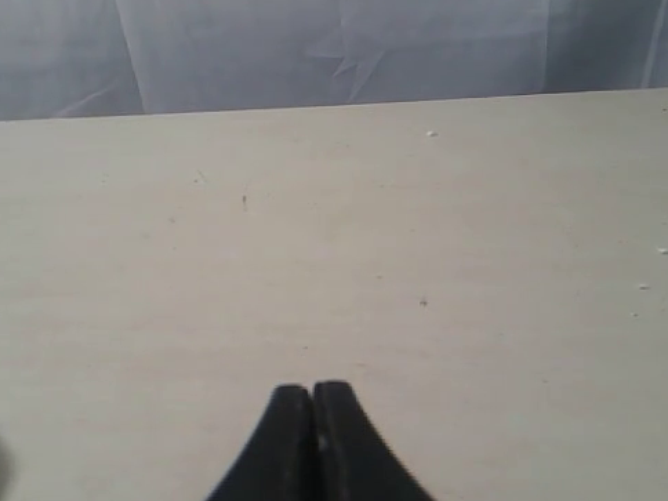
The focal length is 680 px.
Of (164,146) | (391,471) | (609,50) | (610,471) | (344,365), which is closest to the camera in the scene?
(391,471)

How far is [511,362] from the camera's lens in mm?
377

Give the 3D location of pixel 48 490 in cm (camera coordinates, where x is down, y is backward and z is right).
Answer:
(11.3, -31.7, -13.4)

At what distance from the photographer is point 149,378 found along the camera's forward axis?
1.232 ft

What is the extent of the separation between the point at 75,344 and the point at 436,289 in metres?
0.224

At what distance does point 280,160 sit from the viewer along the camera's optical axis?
591 mm

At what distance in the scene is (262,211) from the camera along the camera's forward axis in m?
0.520

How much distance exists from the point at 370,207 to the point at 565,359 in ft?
0.640

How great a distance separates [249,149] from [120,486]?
35.8 cm

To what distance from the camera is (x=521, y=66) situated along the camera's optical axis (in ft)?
2.545

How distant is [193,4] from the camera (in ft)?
2.477

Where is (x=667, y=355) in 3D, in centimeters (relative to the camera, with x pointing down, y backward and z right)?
(5.7, -37.8, 17.9)

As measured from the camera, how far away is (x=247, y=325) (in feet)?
1.347

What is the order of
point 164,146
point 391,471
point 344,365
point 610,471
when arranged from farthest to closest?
point 164,146 → point 344,365 → point 610,471 → point 391,471

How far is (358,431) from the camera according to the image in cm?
9.7

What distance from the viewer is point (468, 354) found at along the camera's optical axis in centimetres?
38.4

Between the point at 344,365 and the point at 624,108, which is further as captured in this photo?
the point at 624,108

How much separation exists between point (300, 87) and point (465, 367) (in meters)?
0.513

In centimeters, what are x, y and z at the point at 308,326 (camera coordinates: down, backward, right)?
(4.6, -40.7, -1.5)

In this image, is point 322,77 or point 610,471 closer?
point 610,471

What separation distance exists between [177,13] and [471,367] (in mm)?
568

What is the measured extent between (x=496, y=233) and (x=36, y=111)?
62.8cm

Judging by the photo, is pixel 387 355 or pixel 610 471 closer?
pixel 610 471
